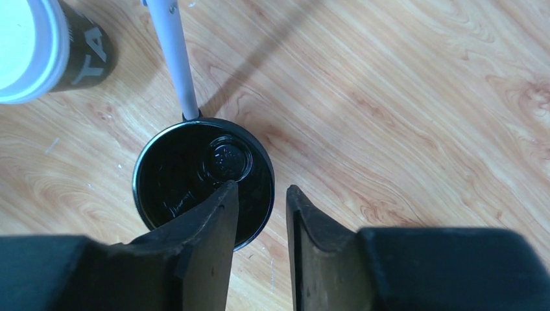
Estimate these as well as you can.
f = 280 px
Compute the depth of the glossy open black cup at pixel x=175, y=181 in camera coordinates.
213 mm

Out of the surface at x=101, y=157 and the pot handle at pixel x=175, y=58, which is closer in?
The pot handle at pixel x=175, y=58

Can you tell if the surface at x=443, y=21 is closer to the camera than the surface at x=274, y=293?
Yes

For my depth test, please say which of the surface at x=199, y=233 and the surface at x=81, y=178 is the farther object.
The surface at x=81, y=178

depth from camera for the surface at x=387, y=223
296 mm

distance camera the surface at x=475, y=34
259 mm

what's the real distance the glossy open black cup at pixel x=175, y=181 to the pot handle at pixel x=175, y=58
95 mm

